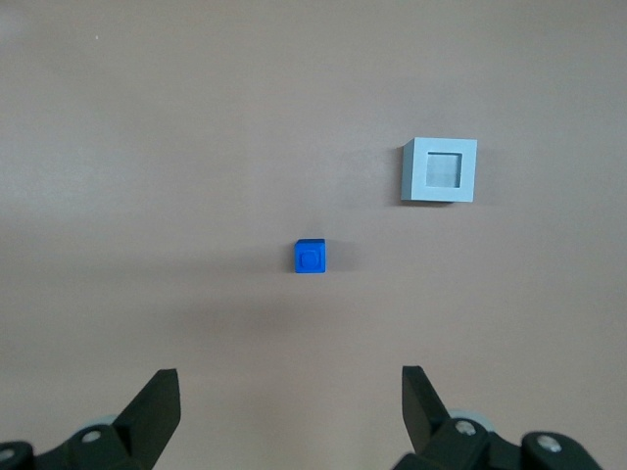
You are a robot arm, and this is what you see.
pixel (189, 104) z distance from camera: 62.2 centimetres
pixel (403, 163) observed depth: 62.0 centimetres
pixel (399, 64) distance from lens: 60.8 centimetres
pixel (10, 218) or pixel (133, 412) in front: pixel (133, 412)
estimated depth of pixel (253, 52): 61.1 centimetres
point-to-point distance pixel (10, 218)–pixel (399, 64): 71.2 centimetres
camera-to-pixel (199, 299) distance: 65.3 centimetres
